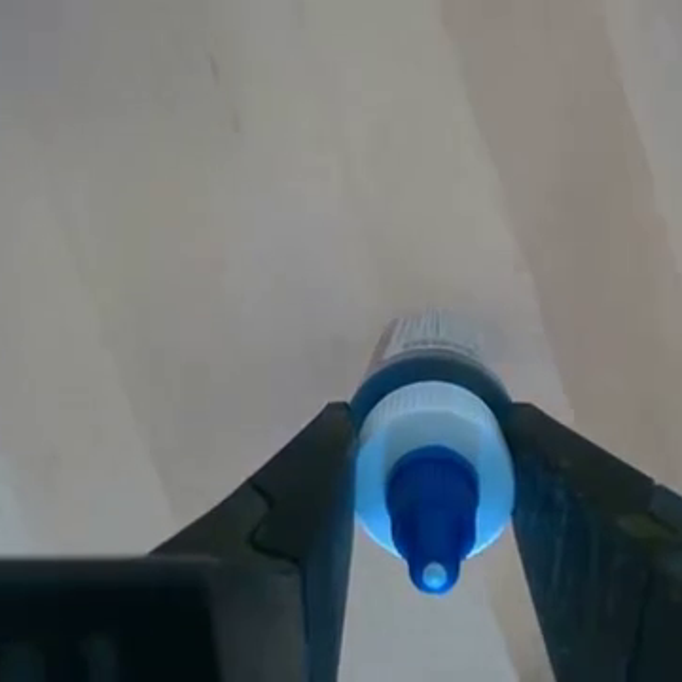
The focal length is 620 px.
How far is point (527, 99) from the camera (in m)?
0.201
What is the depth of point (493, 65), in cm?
20.0
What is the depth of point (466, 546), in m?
0.084
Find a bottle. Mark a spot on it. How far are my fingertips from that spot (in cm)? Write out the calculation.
Where the fingertips would meet: at (419, 445), depth ≈ 10.9 cm
Bottle: at (430, 398), depth ≈ 9.7 cm
Ahead = object depth − fingertip depth = 9.7 − 10.9 = -1.2 cm
Right of the fingertips ≈ 0.1 cm
Down from the fingertips ≈ -0.9 cm
Total distance = √(ahead² + right² + down²) = √((-1.2)² + 0.1² + (-0.9)²) = 1.5 cm
